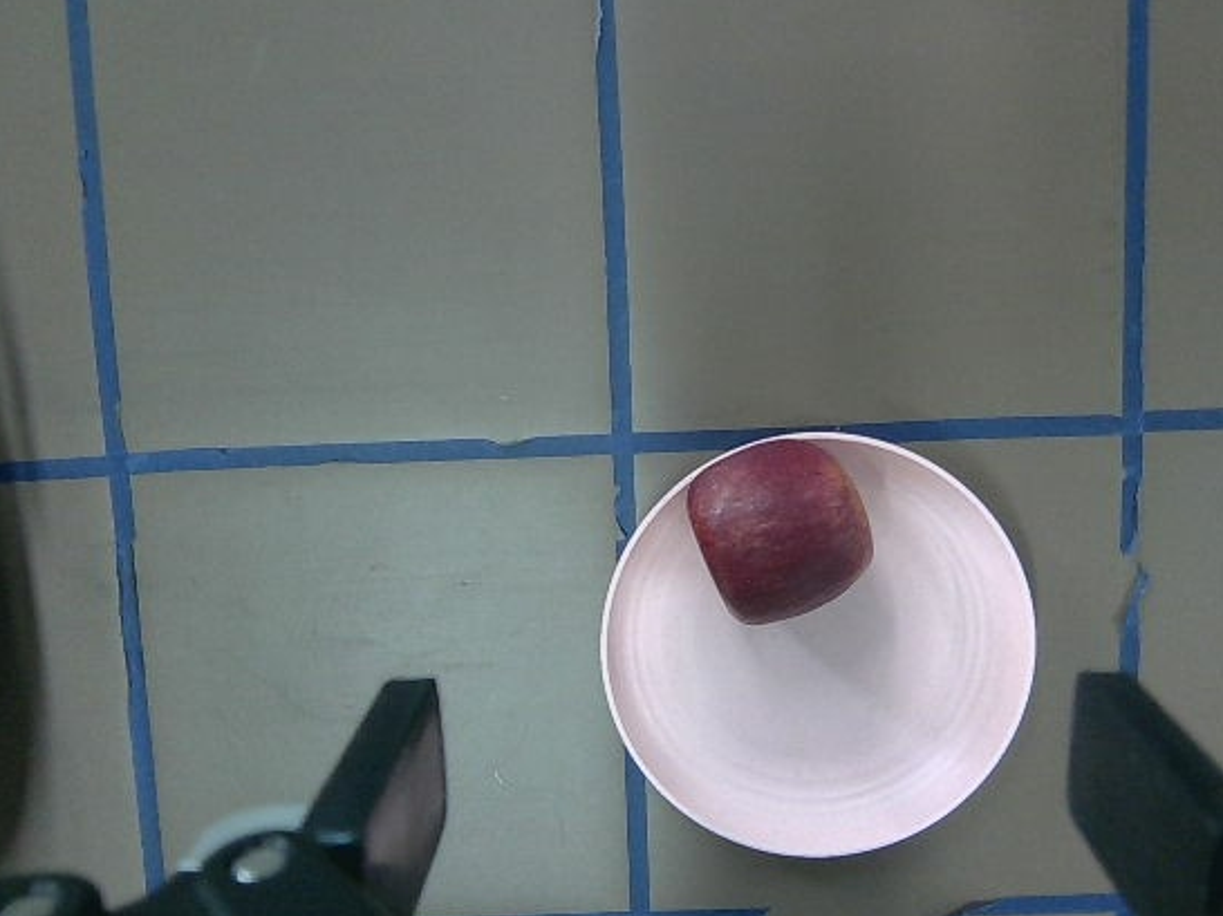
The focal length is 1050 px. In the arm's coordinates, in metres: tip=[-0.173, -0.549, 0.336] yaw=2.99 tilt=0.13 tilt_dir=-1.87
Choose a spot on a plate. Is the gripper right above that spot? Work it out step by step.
Plate: at (823, 733)
Where the gripper would land: (710, 494)
Error right in the picture ≈ 0.054 m
Error up in the picture ≈ -0.124 m
Picture right, in the arm's axes = (cos(yaw), sin(yaw)) = (cos(2.99), sin(2.99)) = (-0.989, 0.151)
Picture up, in the arm's axes = (-sin(yaw), cos(yaw)) = (-0.151, -0.989)
Move = error right * picture right + error up * picture up = 0.054 * (-0.989, 0.151) + (-0.124) * (-0.151, -0.989) = (-0.035, 0.131) m
Target = tip + move = (-0.173, -0.549) + (-0.035, 0.131) = (-0.208, -0.418) m
Length of the move = sqrt((-0.035)^2 + 0.131^2) = 0.136 m
Lined up (within 0.02 m)? 0.136 >= 0.02, so no
